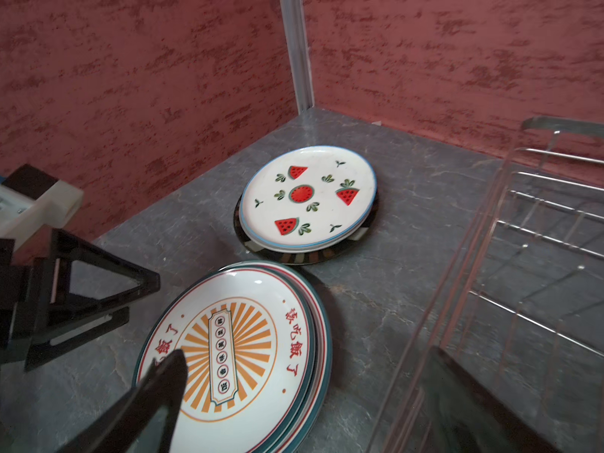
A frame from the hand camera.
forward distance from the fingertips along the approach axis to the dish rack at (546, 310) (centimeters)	13
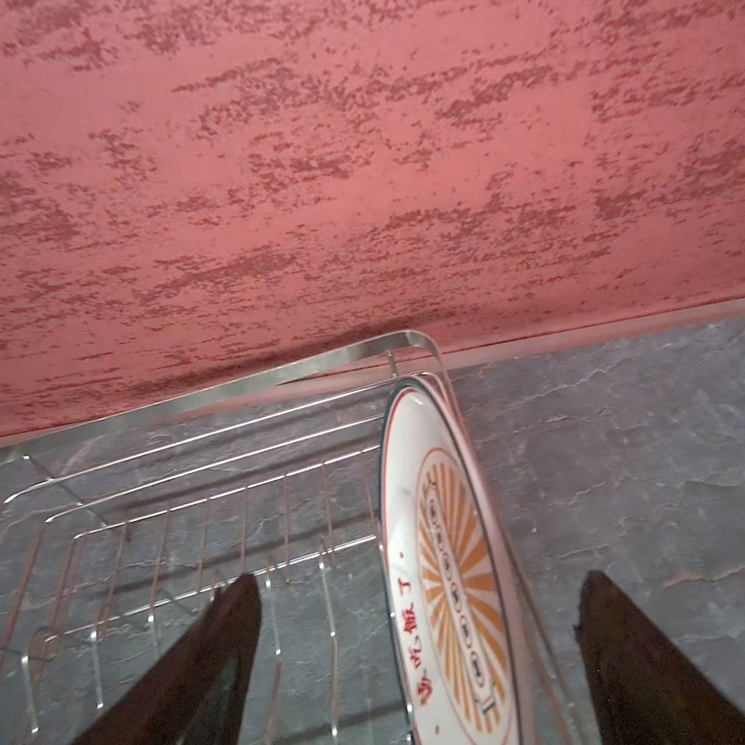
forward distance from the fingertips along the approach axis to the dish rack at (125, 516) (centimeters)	19
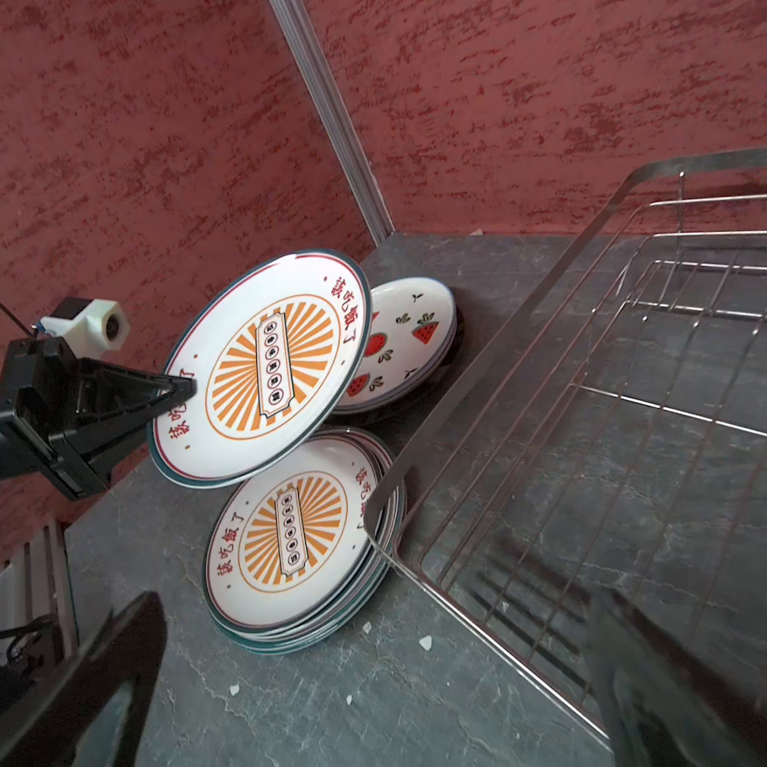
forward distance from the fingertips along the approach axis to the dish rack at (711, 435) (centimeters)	20
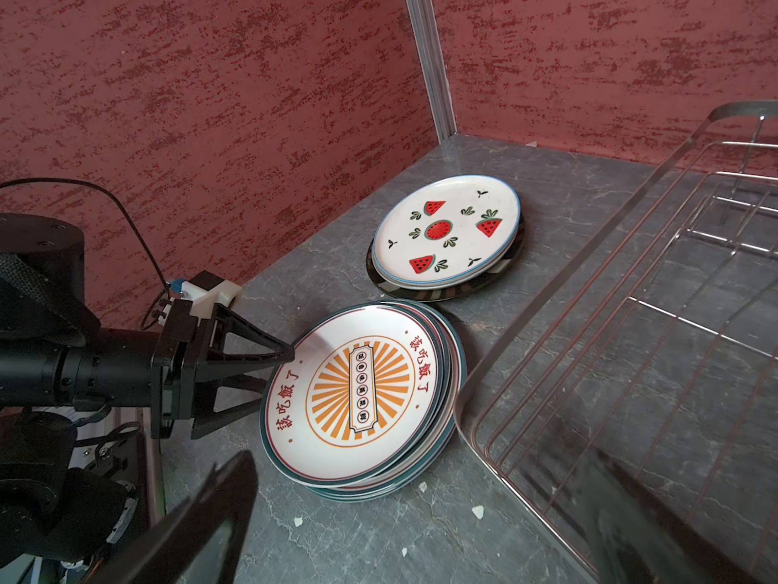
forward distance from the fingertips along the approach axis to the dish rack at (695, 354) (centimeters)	17
